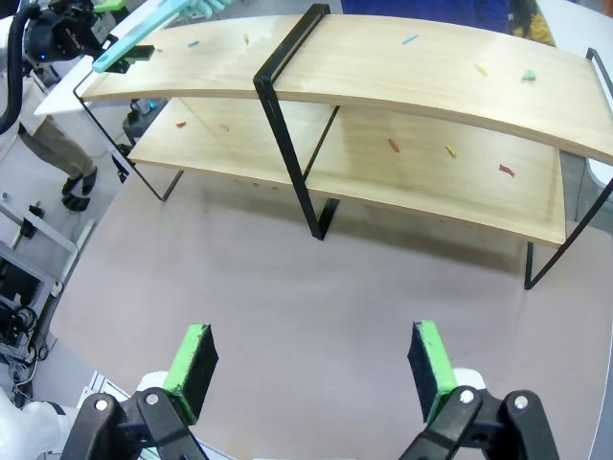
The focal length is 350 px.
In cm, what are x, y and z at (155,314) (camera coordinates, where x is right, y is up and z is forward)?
(-30.6, -15.7, 64.5)

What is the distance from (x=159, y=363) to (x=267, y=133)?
47.8 centimetres

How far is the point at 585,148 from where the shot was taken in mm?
247

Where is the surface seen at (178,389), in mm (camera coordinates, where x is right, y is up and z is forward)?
(-43, -52, 104)

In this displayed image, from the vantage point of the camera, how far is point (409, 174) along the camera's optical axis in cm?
48.5

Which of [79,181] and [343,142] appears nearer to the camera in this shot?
[343,142]

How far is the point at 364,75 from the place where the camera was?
34.0 cm

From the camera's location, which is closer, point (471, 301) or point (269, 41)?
point (269, 41)

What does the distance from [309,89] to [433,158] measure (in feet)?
0.796

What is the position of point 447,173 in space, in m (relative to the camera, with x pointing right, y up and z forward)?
(0.207, 0.093, 0.472)

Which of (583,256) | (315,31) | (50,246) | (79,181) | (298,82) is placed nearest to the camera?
(298,82)

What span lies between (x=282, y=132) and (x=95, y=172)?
2.479 m

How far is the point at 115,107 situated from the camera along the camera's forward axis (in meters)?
2.602

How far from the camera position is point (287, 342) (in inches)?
22.42

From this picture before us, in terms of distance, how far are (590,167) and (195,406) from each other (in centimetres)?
92.2

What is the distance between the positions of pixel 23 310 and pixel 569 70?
263.0cm

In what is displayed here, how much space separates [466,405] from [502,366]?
1.613 ft

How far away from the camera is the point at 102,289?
704 millimetres

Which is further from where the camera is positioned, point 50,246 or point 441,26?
point 50,246

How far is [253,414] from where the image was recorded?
519 millimetres

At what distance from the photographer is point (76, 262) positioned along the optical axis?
1959mm

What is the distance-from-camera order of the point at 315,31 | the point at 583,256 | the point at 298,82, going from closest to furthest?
the point at 298,82
the point at 315,31
the point at 583,256

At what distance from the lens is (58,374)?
1571 millimetres
